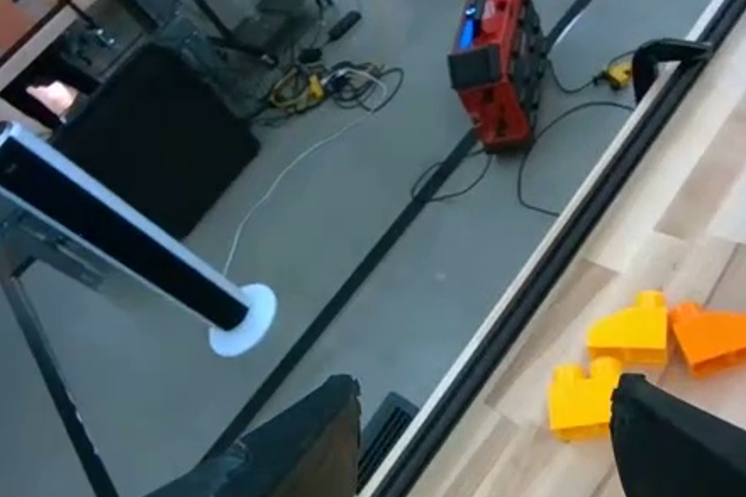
| the small yellow block at column 626, row 336 camera range | 449 millimeters |
| the small yellow block at column 626, row 336 lateral position vs fingertips | Right 143 millimeters |
